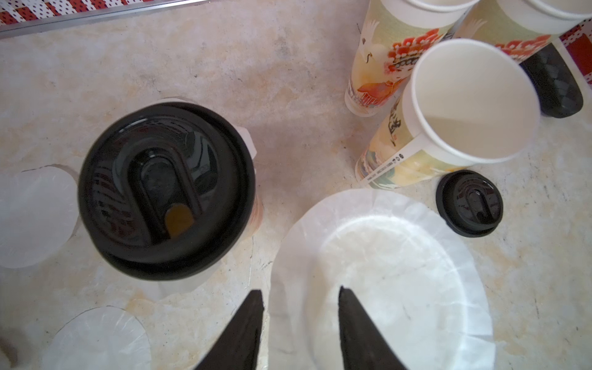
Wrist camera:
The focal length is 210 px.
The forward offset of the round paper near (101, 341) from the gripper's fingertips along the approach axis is 7.5 cm.
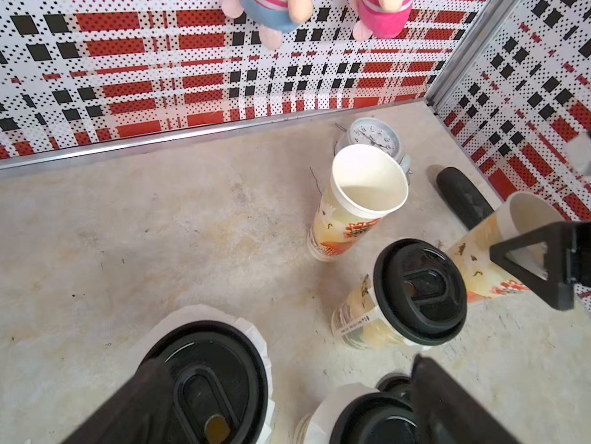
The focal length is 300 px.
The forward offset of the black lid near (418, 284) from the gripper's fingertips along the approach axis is 14.3 cm.
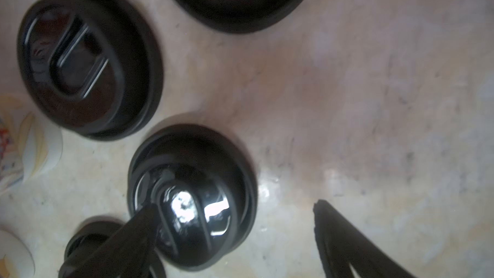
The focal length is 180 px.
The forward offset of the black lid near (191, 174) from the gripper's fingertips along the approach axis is 1.9 cm.
